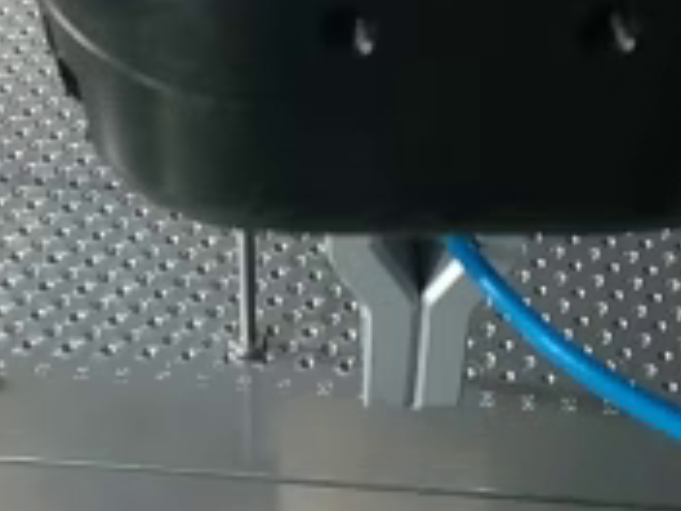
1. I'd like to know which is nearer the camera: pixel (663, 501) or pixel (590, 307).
pixel (663, 501)
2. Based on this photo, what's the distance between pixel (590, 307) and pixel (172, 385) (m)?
0.222 metres
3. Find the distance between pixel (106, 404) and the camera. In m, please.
0.563 metres
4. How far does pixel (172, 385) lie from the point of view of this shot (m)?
0.572 metres
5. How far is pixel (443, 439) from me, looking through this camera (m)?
0.556 metres
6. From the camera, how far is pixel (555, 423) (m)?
0.565 metres
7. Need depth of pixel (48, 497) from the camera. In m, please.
0.524 metres
